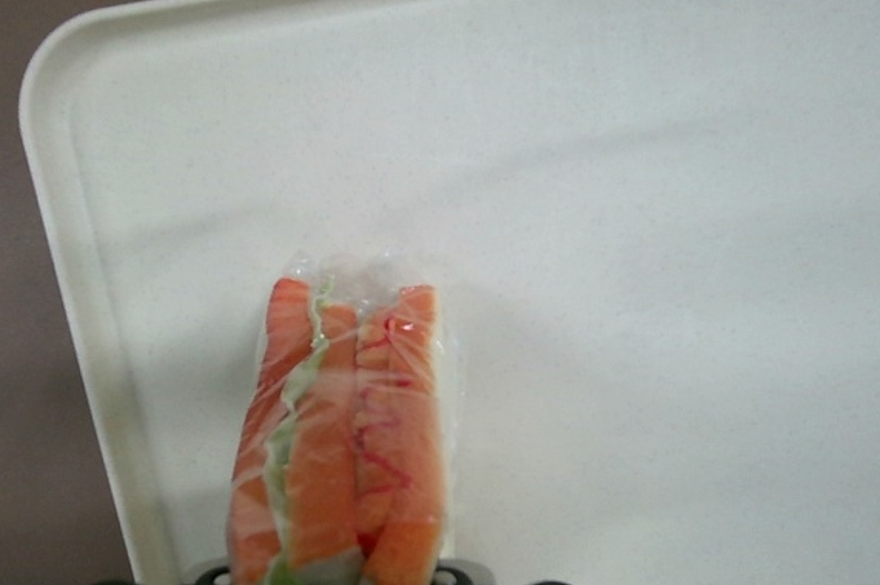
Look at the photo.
**Estimate the vertical offset, in the gripper frame, from the end-effector axis to the sandwich near (339, 457).
A. 4 cm down
B. 4 cm up**
B. 4 cm up

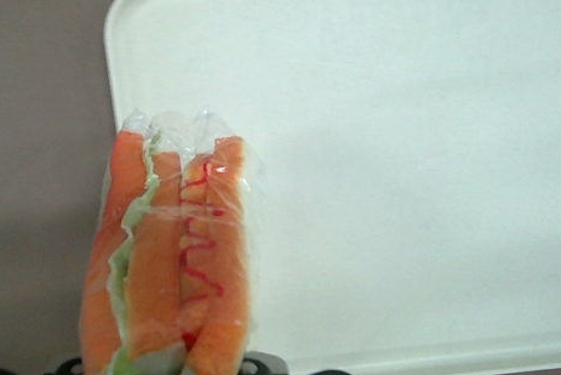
**Estimate the vertical offset, in the gripper frame, from the end-effector axis to the tray near (402, 151).
A. 5 cm up
B. 5 cm down**
A. 5 cm up

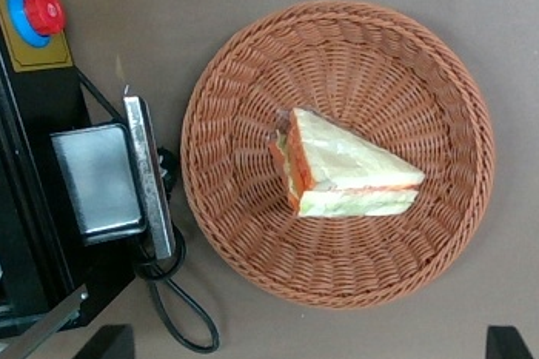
**Estimate the vertical offset, in the gripper frame, from the end-effector axis to the basket near (241, 76).
A. 5 cm down
B. 5 cm up**
B. 5 cm up

